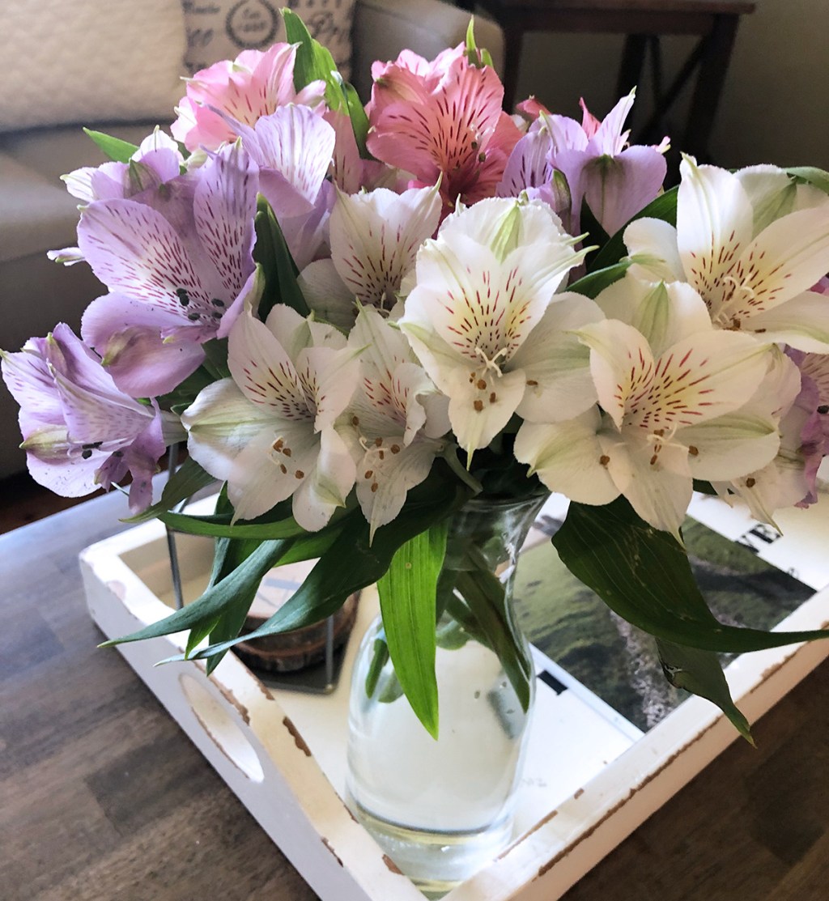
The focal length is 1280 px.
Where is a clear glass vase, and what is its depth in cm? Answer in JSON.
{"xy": [474, 707], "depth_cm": 55.8}
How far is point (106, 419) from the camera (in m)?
0.422
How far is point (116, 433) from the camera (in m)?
0.424
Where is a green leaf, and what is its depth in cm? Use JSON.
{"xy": [359, 558], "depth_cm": 44.6}
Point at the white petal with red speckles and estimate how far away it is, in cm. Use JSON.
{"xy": [711, 227], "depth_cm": 40.5}
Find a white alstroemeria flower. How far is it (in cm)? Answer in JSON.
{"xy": [656, 408], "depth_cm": 40.4}
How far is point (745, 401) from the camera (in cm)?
38.6
